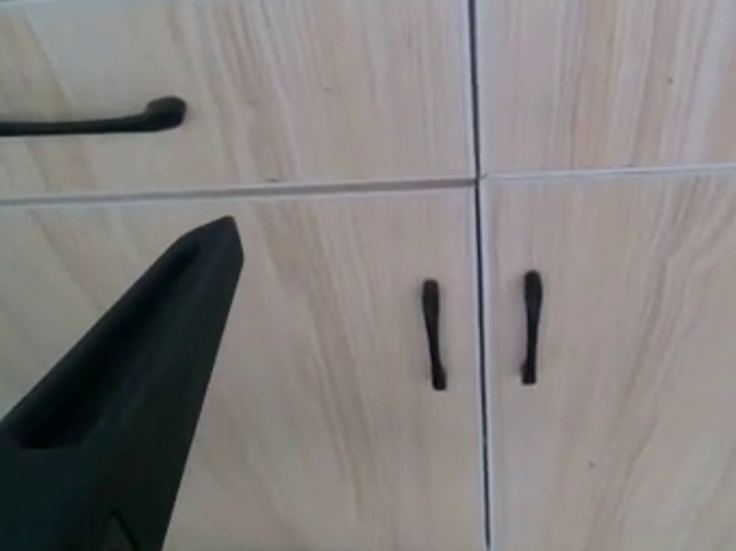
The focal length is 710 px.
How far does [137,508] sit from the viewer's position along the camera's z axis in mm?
88

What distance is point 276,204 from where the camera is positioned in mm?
491

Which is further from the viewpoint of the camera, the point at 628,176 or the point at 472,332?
the point at 472,332

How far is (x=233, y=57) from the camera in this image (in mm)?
397

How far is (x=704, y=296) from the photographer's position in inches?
22.34

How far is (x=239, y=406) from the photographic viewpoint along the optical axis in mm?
733

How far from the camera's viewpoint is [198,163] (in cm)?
46.3

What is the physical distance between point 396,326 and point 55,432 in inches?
20.65

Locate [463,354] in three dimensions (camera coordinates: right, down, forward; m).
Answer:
(0.087, 0.072, 0.639)

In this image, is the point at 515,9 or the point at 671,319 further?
the point at 671,319

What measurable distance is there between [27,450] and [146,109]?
1.223 feet

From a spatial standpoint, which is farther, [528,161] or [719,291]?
[719,291]

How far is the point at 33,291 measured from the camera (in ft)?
1.915

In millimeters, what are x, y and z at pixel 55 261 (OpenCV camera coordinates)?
(-224, -10, 551)

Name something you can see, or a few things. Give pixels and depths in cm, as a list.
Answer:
- cabinet doors [463, 330]: 60.9 cm

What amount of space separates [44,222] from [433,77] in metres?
0.290

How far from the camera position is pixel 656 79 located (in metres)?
0.395

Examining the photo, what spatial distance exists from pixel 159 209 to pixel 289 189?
0.090m
